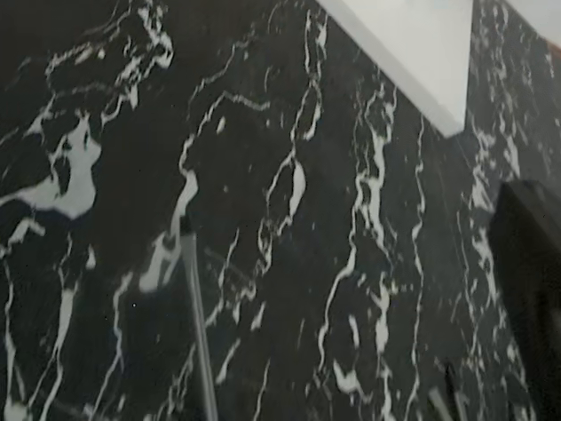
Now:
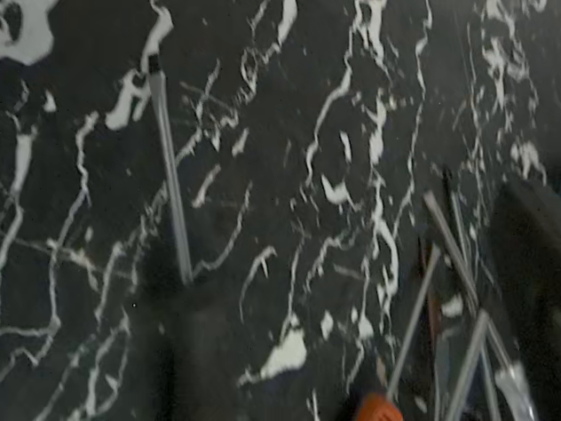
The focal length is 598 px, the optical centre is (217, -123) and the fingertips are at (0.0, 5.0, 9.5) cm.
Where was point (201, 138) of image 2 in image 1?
[223, 308]
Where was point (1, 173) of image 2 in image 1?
[46, 328]
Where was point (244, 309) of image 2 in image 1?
out of view
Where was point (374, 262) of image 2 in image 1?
out of view
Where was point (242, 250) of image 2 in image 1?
out of view
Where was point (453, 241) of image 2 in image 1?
out of view
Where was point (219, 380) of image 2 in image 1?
out of view
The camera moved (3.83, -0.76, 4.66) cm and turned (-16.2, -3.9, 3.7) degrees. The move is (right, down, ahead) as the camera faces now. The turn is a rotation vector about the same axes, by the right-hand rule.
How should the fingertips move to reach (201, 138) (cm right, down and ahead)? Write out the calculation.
In image 1: (223, 308)
Lens distortion: small
Corrected for the turn = (223, 308) rotated by (16.2, 3.9, -3.7) degrees = (279, 89)
Disparity in x = 279 - 201 = 78 px
Pixels from centre = 279 - 217 = 62 px
Depth = (focal length × move right - pixels from centre × move ahead) / disparity = (598 × 3.83 - 62 × 4.66) / 78 = (2290.34 - 288.92) / 78 = 2001.42 / 78 = 25.7 cm
Right of the camera ≈ -0.7 cm
Down from the camera ≈ 10.5 cm
Offset = (right, down, depth) - fingertips = (-0.7, 10.5, 25.7) - (0.0, 5.0, 9.5) = (-0.7, 5.5, 16.2) cm
Would the fingertips close on that exact spot? no
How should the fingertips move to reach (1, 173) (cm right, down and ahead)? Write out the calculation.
In image 1: (46, 328)
Lens distortion: small
Corrected for the turn = (46, 328) rotated by (16.2, 3.9, -3.7) degrees = (131, 107)
Disparity in x = 131 - 1 = 130 px
Pixels from centre = 131 - 217 = -86 px
Depth = (focal length × move right - pixels from centre × move ahead) / disparity = (598 × 3.83 - (-86) × 4.66) / 130 = (2290.34 - (-400.76)) / 130 = 2691.1 / 130 = 20.7 cm
Right of the camera ≈ -7.5 cm
Down from the camera ≈ 9.6 cm
Offset = (right, down, depth) - fingertips = (-7.5, 9.6, 20.7) - (0.0, 5.0, 9.5) = (-7.5, 4.6, 11.2) cm
Would the fingertips close on that exact spot? no
